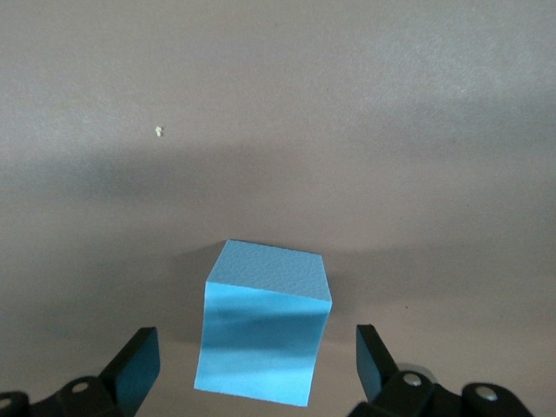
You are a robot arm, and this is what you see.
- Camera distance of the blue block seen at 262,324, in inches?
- 6 in or so.
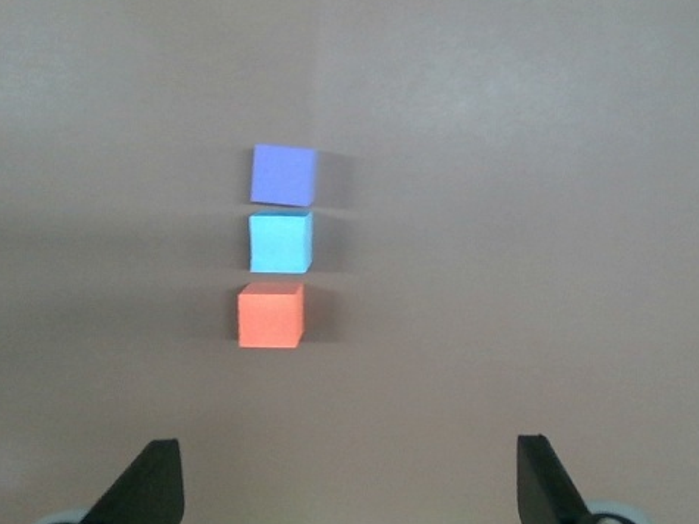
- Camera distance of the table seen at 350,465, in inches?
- 29 in or so.
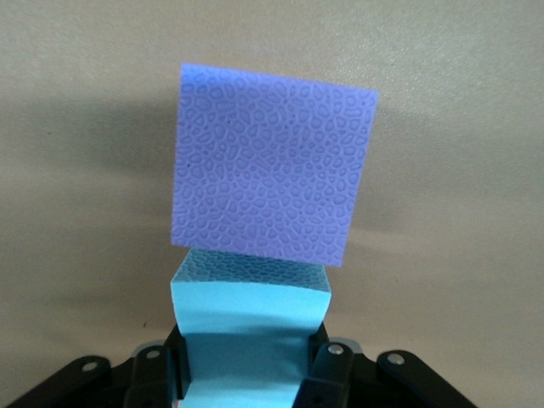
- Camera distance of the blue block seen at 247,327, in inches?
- 5 in or so.
